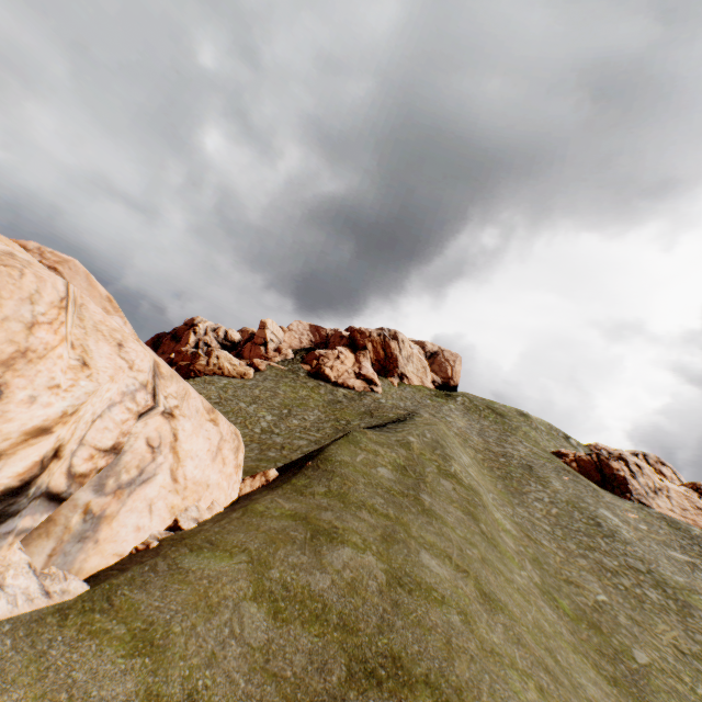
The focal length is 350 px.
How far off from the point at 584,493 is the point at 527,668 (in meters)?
32.1

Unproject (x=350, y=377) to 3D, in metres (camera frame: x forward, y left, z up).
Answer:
(59.28, 0.09, -4.54)

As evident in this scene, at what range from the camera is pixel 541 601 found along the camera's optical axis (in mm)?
16438

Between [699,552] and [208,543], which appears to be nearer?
[208,543]

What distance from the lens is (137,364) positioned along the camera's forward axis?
36.5 feet

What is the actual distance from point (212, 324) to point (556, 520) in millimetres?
67194

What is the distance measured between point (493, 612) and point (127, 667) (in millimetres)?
11290

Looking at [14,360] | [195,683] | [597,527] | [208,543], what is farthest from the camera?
[597,527]

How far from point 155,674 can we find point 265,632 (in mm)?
2533

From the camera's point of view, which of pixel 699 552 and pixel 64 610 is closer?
pixel 64 610

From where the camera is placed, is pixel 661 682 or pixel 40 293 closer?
pixel 40 293

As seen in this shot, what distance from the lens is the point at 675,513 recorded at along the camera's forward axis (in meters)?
39.6

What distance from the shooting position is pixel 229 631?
8484 mm

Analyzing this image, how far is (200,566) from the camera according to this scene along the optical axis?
10070 mm

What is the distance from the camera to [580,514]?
30.0 m

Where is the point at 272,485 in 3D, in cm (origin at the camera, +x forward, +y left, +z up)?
(1836, 410, -703)

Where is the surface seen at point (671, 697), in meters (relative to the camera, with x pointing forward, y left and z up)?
(14.03, -12.83, -13.83)

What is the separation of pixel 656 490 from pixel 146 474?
5563cm

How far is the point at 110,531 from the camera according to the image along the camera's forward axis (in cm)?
1081

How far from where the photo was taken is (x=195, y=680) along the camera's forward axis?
7.34 m

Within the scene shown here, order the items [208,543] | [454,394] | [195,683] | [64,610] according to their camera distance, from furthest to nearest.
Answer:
[454,394], [208,543], [64,610], [195,683]

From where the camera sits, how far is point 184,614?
8.41 meters

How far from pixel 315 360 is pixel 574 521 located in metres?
43.5
